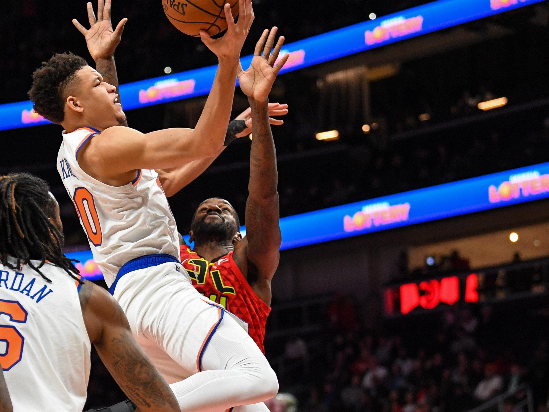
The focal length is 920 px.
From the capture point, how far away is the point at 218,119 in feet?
11.3

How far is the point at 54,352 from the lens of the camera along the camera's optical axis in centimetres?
272

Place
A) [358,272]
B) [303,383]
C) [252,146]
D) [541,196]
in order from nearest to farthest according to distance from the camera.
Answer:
[252,146] < [541,196] < [303,383] < [358,272]

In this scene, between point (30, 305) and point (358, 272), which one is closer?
point (30, 305)

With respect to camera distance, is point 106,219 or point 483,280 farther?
point 483,280

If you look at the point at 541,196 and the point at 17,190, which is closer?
the point at 17,190

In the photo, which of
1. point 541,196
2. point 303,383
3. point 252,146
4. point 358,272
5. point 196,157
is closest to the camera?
point 196,157

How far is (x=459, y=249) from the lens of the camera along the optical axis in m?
20.5

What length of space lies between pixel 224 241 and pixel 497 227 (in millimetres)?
15921

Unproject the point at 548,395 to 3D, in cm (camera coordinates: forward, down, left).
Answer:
(1280, 262, -378)

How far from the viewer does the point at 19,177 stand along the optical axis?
115 inches

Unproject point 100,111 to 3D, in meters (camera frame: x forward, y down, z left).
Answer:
(3.89, -0.40, 0.74)

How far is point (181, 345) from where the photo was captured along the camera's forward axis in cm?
360

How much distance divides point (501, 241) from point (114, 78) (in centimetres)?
1687

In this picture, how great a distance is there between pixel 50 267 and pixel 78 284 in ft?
0.34

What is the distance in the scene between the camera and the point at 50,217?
2.91 meters

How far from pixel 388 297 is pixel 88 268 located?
20.4 feet

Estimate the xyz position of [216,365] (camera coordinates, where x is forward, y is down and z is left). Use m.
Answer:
(3.54, 0.62, 0.22)

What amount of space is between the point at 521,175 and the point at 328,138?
6471 mm

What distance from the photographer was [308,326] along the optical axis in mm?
19913

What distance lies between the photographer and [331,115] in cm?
2118

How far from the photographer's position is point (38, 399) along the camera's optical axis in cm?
268

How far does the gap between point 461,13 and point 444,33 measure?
6.57 ft
